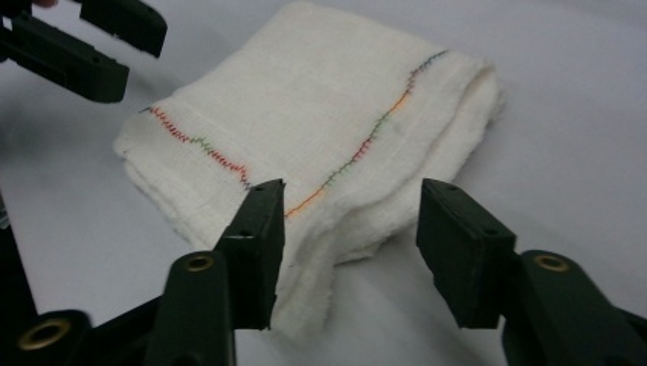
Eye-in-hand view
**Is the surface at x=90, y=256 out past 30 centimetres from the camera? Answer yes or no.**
no

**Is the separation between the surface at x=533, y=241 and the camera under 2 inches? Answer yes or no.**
no

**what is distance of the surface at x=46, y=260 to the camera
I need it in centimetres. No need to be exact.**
16 centimetres

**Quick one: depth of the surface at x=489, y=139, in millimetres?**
146 millimetres

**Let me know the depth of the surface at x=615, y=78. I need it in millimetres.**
148 millimetres

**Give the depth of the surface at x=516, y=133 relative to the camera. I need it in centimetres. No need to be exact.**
14 centimetres

